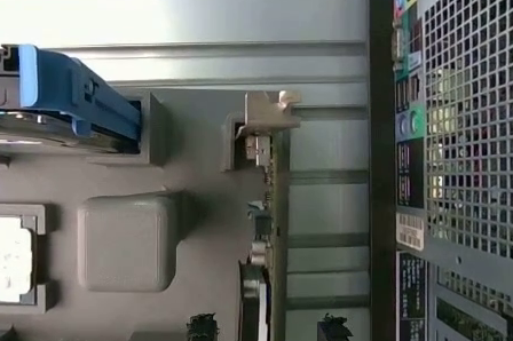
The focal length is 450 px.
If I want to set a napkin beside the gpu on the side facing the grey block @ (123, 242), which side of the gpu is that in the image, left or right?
Left.
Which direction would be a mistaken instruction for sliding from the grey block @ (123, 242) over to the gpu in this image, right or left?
Left.
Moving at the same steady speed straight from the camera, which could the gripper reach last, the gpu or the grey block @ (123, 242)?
The gpu.
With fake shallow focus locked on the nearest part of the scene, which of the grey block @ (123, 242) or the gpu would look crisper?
The grey block.
